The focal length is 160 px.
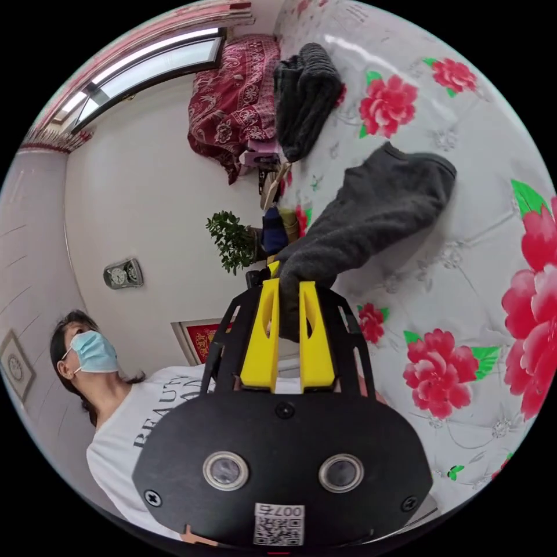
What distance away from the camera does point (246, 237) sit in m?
1.15

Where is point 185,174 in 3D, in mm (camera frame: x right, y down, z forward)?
(-909, -1070, 1221)

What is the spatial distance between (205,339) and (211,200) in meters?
1.85

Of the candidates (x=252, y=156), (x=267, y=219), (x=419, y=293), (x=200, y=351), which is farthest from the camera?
(x=200, y=351)

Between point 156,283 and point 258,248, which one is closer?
point 258,248

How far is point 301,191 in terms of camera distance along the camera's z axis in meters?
0.65

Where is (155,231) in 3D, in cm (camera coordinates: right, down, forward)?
(-129.1, -55.1, 135.5)

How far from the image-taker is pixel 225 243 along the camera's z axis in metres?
1.19

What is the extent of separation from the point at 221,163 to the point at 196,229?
0.68 m

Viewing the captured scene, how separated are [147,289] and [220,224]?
1380mm

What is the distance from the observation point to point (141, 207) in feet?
3.99

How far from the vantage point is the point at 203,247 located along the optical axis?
1.53m

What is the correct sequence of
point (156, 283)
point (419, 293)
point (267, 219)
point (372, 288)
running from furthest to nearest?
point (156, 283) > point (267, 219) > point (372, 288) > point (419, 293)

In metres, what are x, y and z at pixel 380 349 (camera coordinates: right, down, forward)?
(0.221, 0.140, 0.296)

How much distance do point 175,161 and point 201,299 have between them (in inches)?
60.05

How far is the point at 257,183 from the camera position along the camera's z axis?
1.37 meters

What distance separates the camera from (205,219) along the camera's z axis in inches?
56.19

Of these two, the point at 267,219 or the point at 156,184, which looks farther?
the point at 156,184

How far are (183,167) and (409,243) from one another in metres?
1.85

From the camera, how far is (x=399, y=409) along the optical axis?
213 mm

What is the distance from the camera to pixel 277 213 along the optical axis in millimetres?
686

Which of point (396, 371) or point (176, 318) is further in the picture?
point (176, 318)

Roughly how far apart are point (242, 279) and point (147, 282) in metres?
1.15
